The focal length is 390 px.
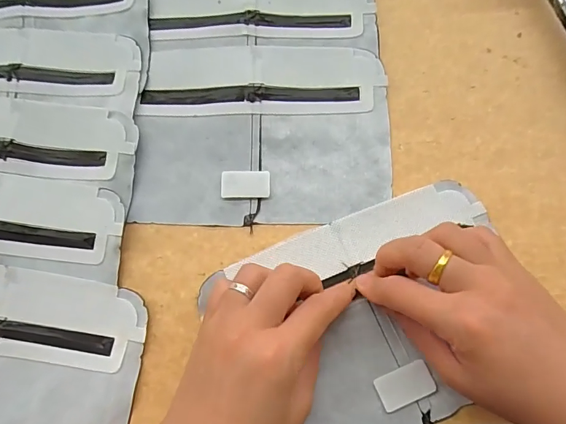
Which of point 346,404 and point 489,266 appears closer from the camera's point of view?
point 489,266

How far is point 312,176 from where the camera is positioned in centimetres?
26.9

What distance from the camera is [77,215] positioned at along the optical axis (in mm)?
259

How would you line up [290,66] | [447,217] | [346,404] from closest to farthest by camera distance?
1. [346,404]
2. [447,217]
3. [290,66]

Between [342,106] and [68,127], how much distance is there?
7.62 inches

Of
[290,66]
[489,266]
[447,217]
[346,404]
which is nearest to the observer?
[489,266]

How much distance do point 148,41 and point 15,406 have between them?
25.8cm

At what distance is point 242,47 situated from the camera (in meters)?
0.288

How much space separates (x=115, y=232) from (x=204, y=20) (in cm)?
17.3

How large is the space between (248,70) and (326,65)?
5.6cm

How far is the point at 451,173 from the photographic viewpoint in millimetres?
268

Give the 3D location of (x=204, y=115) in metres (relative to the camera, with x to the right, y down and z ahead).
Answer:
(-0.056, -0.070, 0.283)

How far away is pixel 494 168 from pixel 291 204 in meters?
0.141

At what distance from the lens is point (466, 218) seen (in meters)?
0.257

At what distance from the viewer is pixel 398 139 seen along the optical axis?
27.4 centimetres

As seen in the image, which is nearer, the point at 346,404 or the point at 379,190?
the point at 346,404

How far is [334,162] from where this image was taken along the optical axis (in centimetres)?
27.1

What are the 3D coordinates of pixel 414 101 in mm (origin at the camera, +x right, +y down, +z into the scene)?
(95, -80, 281)

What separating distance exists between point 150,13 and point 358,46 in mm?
159

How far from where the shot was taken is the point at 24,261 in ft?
0.838

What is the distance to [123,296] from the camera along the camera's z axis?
24.7 centimetres

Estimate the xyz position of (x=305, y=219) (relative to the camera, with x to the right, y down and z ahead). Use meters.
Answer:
(0.015, 0.005, 0.263)

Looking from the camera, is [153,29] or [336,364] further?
[153,29]
